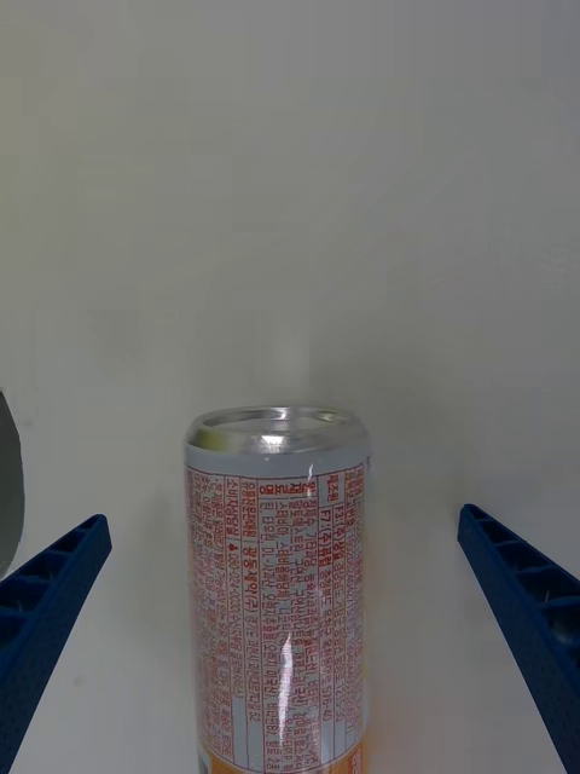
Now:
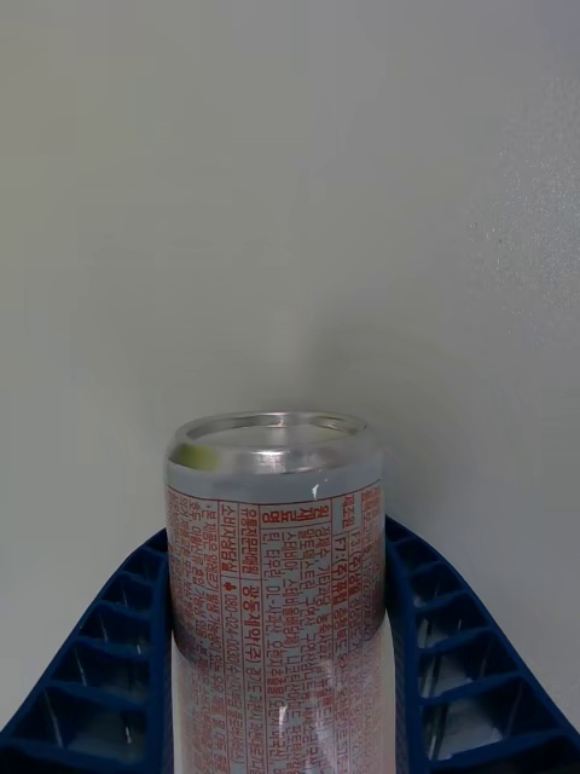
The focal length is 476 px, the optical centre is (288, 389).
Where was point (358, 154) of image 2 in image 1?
[348, 182]
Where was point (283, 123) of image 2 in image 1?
[284, 156]
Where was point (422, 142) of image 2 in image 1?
[403, 172]
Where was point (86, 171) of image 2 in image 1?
[114, 196]
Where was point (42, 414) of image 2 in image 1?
[75, 410]
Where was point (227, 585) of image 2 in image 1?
[231, 546]
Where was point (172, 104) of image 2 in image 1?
[189, 139]
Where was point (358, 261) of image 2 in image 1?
[349, 275]
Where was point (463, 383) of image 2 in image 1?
[440, 381]
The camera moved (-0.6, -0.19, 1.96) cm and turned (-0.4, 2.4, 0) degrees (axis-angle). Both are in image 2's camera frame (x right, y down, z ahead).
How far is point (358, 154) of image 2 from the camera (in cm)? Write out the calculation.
In image 1: (348, 182)
Lens distortion: small
Corrected for the turn = (348, 182) rotated by (0.4, -2.4, 0) degrees = (328, 179)
Parallax in x = 328 - 358 = -30 px
Pixels from centre = 328 - 288 = 40 px
Depth = (focal length * move right - pixels from centre * move ahead) / parallax = (476 * (-0.6) - 40 * 1.96) / (-30) = (-285.6 - 78.4) / (-30) = -364 / (-30) = 12.1 cm
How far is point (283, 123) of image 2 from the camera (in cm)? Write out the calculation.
In image 1: (284, 156)
Lens distortion: small
Corrected for the turn = (284, 156) rotated by (0.4, -2.4, 0) degrees = (264, 152)
Parallax in y = 152 - 123 = 29 px
Pixels from centre = 152 - 389 = -237 px
Depth = (focal length * move down - pixels from centre * move ahead) / parallax = (476 * (-0.19) - (-237) * 1.96) / 29 = (-90.44 - (-464.52)) / 29 = 374.08 / 29 = 12.9 cm
